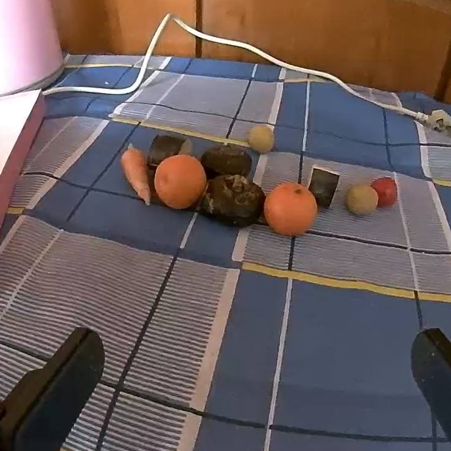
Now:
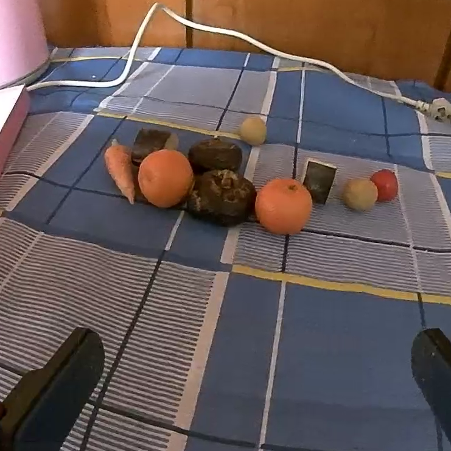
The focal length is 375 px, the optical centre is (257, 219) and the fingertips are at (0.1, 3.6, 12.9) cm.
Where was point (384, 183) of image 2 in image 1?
[385, 189]
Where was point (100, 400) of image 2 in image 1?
[120, 384]
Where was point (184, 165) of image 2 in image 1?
[198, 169]
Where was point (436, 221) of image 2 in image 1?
[432, 225]
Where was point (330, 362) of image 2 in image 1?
[334, 352]
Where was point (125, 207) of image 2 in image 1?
[142, 207]
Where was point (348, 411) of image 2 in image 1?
[350, 397]
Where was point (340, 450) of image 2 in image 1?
[343, 432]
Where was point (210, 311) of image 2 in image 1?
[223, 304]
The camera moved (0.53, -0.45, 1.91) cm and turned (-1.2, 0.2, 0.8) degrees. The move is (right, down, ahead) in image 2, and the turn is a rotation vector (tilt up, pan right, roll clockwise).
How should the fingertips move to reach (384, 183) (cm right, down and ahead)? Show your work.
Same point in image 1: (385, 189)
Lens distortion: small
Corrected for the turn = (385, 189) rotated by (1.2, -0.2, -0.8) degrees = (383, 179)
Disparity in y = 179 - 183 = -4 px, too small to triangulate
Estimated depth: about 28.9 cm
Right of the camera: about 10.3 cm
Down from the camera: about -2.9 cm
From the fingertips = (right, down, depth) - fingertips = (10.3, -2.9, 28.9) - (0.1, 3.6, 12.9) = (10.2, -6.5, 16.0) cm
Between the fingers? no
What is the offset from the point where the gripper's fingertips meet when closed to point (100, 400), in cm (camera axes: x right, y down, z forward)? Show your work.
Same point in image 1: (120, 384)
Lens distortion: too large to triangulate
Estimated depth: about 15.6 cm
Right of the camera: about -7.7 cm
Down from the camera: about 8.8 cm
From the fingertips = (right, down, depth) - fingertips = (-7.7, 8.8, 15.6) - (0.1, 3.6, 12.9) = (-7.8, 5.2, 2.7) cm
Between the fingers? no
